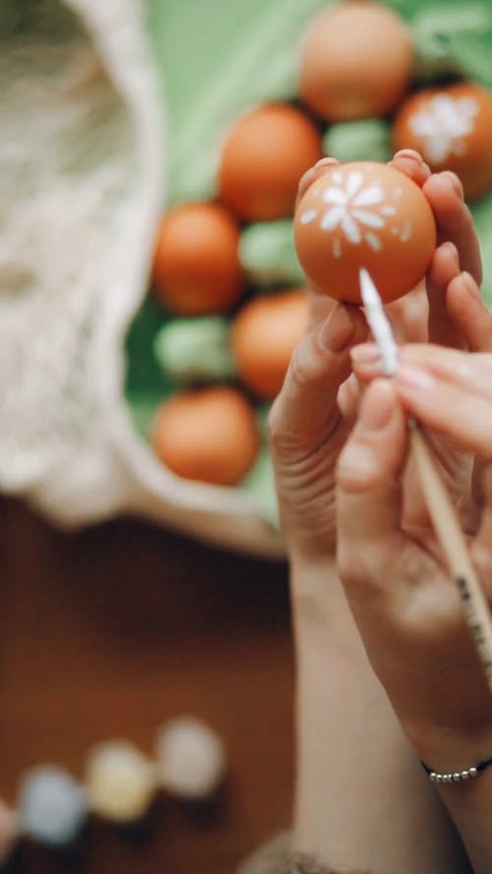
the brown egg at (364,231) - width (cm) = 4.5
